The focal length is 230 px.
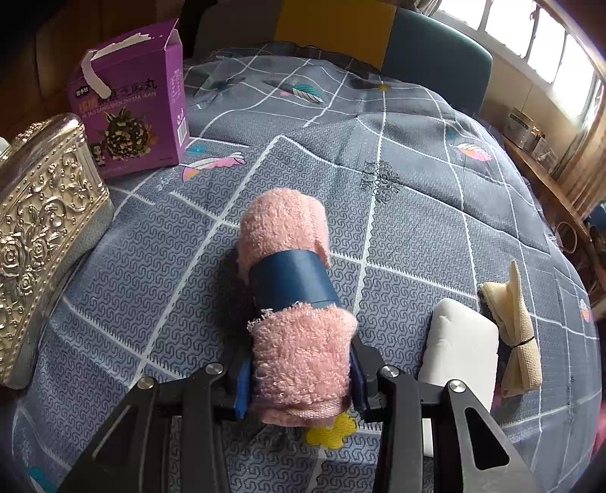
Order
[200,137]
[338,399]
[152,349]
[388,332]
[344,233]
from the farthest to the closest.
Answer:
1. [200,137]
2. [344,233]
3. [388,332]
4. [152,349]
5. [338,399]

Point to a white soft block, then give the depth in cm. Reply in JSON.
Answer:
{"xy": [461, 341], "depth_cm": 11.0}

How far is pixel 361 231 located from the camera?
172 millimetres

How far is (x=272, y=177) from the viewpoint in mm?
186

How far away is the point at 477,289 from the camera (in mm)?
157

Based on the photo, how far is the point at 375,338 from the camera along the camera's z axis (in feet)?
0.41

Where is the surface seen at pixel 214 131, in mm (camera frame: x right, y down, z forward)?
(-101, -157, 228)

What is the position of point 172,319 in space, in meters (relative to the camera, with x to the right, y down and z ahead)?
(-0.073, 0.031, 0.116)

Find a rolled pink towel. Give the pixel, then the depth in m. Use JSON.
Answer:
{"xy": [284, 227], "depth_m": 0.112}

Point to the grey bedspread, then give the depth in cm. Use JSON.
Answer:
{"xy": [416, 189], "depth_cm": 21.3}

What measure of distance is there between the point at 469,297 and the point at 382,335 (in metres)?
0.09

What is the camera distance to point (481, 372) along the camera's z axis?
9.9 cm

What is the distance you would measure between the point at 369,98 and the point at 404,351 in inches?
19.46

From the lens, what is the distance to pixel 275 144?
0.20 meters

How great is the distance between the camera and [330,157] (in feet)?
0.72

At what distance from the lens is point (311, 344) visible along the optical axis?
8.4 centimetres

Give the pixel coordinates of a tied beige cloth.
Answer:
[515, 322]

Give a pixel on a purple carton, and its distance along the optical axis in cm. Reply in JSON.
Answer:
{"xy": [132, 106], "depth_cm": 12.1}

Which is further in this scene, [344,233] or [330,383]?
[344,233]

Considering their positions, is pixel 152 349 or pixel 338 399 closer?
pixel 338 399

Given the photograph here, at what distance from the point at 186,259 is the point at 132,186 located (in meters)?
0.11

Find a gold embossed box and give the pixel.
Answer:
(41, 227)

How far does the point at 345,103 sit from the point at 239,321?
0.45 meters
